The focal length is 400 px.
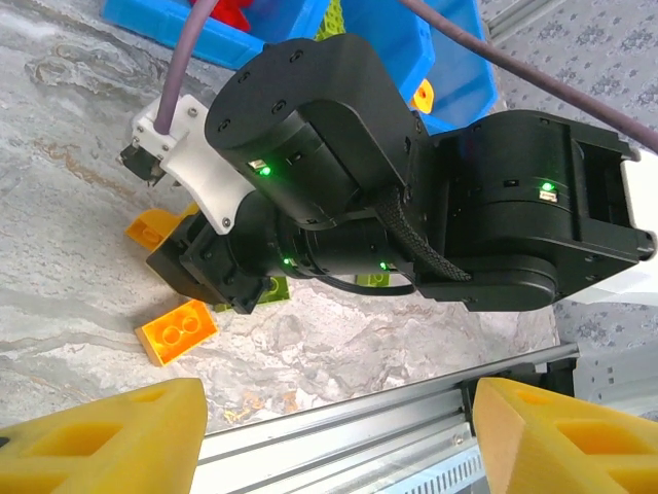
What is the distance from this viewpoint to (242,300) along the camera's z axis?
0.254 meters

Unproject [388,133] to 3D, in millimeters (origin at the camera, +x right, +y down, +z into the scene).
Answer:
(21, -44, 154)

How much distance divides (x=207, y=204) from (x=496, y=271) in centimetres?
15.3

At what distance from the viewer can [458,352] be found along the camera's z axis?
53.8cm

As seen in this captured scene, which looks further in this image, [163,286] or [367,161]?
[163,286]

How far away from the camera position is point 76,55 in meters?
0.311

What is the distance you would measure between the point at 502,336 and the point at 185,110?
22.38 inches

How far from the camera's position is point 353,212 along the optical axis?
17.5 centimetres

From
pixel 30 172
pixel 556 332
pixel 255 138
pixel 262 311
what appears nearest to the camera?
pixel 255 138

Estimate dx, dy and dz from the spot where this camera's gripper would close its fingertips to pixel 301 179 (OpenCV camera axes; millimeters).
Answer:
(-14, -62, 65)

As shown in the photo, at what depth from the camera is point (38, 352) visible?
10.01 inches

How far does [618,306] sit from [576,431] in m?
0.838

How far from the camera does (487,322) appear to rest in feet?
1.978

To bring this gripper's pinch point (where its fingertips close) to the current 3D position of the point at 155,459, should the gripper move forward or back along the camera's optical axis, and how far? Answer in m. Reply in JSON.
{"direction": "back", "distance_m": 0.023}

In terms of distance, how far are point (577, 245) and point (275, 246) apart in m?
0.146

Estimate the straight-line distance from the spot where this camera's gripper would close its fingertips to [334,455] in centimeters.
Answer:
32.7

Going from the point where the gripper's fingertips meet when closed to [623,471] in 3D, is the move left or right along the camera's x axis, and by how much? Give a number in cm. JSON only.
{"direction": "right", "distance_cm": 3.9}

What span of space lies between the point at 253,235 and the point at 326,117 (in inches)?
4.36

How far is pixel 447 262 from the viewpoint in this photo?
169mm

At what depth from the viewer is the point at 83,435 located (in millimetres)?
71

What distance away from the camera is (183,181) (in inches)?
8.48

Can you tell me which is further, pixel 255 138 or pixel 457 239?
pixel 457 239

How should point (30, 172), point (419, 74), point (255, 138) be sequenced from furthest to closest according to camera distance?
point (419, 74) > point (30, 172) > point (255, 138)

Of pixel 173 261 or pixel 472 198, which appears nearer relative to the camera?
pixel 472 198

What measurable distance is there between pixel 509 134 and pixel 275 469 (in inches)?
12.31

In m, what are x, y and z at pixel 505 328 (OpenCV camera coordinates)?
(0.269, 0.127, 0.630)

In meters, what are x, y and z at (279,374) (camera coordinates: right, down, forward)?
(-0.049, 0.113, 0.360)
